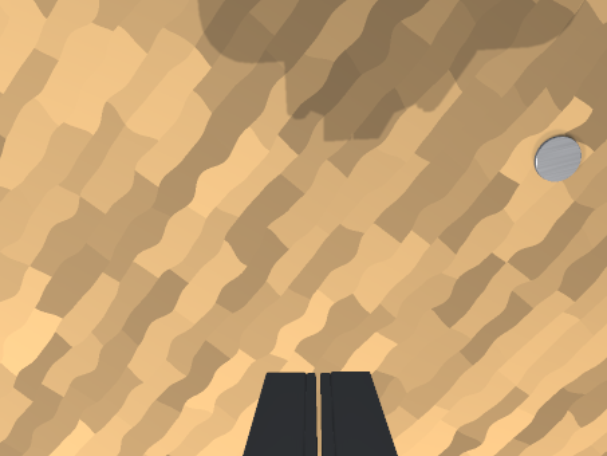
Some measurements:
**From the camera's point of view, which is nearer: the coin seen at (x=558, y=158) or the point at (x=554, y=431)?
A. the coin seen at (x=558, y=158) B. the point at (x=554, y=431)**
A. the coin seen at (x=558, y=158)

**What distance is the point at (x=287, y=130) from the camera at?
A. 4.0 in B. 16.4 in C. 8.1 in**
C. 8.1 in

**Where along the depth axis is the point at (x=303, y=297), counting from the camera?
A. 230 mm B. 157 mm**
A. 230 mm

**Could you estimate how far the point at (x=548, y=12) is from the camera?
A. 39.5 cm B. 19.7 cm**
B. 19.7 cm

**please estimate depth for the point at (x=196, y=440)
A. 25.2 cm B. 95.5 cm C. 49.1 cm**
A. 25.2 cm

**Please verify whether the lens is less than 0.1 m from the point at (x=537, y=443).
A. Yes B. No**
B. No

